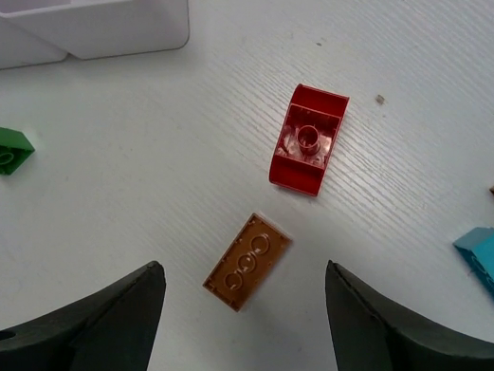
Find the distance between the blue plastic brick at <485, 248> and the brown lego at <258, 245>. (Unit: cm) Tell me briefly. Just about 13.9 cm.
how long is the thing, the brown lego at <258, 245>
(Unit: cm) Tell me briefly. About 6.3 cm.
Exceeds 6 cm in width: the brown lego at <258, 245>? no
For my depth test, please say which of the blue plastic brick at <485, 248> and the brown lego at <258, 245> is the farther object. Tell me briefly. The brown lego sits farther back.
